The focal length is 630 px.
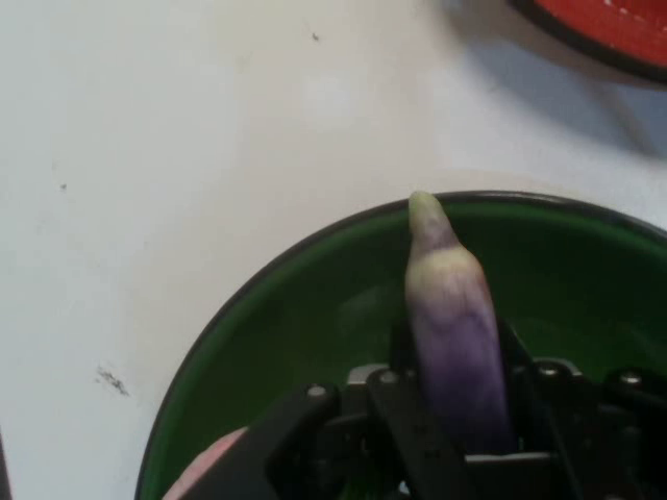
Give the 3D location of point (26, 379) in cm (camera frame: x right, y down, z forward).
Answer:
(-13.0, 5.5, 26.8)

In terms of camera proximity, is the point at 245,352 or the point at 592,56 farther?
the point at 245,352

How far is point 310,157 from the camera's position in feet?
0.808

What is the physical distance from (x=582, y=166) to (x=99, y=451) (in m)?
0.210

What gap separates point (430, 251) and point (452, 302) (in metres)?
0.015

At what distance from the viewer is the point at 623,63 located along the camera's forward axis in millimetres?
186

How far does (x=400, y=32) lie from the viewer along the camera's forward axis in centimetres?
24.4

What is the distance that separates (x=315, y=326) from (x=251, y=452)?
0.111 metres

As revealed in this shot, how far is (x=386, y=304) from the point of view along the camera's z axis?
220 millimetres

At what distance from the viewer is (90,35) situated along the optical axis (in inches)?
11.45

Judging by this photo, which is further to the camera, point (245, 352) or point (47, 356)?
point (47, 356)

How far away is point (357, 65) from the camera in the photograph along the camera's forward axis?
24.7cm

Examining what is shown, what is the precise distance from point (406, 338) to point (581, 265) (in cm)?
6.4

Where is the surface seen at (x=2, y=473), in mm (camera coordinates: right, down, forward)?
(-138, 93, 264)

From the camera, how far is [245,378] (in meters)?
0.221

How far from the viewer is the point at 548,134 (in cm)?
22.0

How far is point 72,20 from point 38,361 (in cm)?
15.7

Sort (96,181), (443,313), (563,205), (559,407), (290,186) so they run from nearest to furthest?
(559,407) → (443,313) → (563,205) → (290,186) → (96,181)

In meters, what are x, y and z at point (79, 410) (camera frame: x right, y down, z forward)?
(-0.103, 0.066, 0.257)

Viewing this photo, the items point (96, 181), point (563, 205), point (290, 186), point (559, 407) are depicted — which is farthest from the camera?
point (96, 181)

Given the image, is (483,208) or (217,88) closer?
(483,208)

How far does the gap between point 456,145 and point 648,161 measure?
0.206 ft

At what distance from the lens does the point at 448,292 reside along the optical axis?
5.85 inches
